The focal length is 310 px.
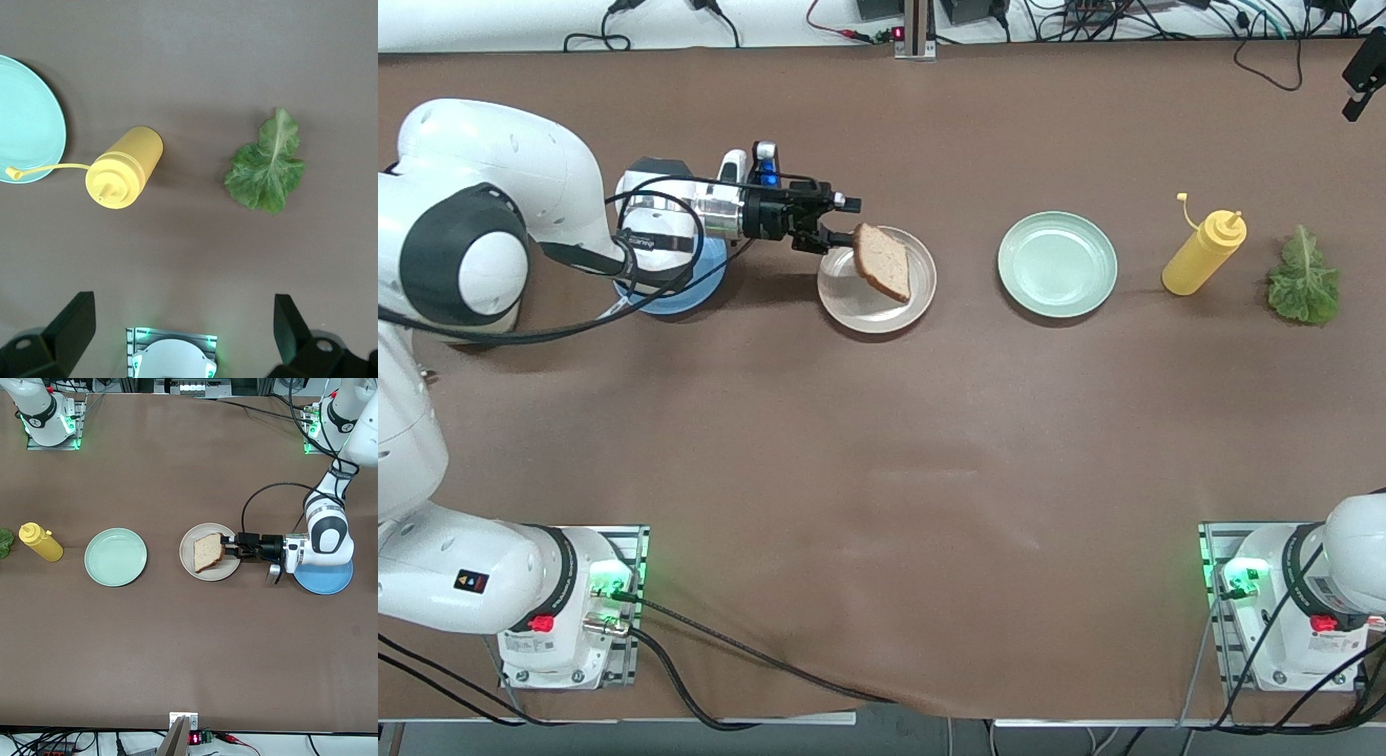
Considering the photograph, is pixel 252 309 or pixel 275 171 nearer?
pixel 275 171

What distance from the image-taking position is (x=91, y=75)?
0.46 m

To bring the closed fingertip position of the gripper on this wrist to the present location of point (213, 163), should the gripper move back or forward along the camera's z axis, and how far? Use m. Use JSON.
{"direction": "forward", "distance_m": 0.332}

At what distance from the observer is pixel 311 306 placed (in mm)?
590

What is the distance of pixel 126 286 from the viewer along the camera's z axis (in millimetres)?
619

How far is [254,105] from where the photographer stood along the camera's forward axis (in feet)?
1.48

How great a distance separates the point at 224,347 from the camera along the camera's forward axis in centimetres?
66.1

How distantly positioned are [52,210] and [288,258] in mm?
440

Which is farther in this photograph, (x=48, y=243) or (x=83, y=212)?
(x=48, y=243)

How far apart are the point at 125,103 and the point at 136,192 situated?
187 millimetres

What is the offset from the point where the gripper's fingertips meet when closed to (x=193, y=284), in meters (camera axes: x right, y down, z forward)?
(0.010, 0.128, 0.436)

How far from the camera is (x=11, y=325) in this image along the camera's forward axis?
700 millimetres

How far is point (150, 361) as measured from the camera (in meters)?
0.64

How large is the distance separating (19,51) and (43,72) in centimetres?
4.1

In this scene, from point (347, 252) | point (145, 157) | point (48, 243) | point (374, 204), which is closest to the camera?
point (145, 157)

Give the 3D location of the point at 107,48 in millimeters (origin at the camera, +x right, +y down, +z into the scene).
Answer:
(-117, -202, 444)

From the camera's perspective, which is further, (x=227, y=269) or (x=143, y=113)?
(x=227, y=269)

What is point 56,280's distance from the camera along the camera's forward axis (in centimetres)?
63.2

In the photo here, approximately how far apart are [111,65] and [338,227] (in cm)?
45.2

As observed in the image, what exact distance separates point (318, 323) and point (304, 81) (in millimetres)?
480

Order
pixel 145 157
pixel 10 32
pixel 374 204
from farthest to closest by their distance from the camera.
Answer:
1. pixel 374 204
2. pixel 10 32
3. pixel 145 157

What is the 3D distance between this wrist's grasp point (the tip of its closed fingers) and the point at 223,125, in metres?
0.35

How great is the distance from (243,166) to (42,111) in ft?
1.06

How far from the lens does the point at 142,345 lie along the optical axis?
684 millimetres

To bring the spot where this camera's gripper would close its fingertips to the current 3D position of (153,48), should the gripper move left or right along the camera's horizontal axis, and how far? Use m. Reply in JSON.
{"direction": "left", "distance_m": 0.049}

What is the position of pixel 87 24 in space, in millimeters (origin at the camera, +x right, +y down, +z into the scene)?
(-142, -231, 435)

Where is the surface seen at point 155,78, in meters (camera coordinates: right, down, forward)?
(-0.049, -0.163, 0.453)
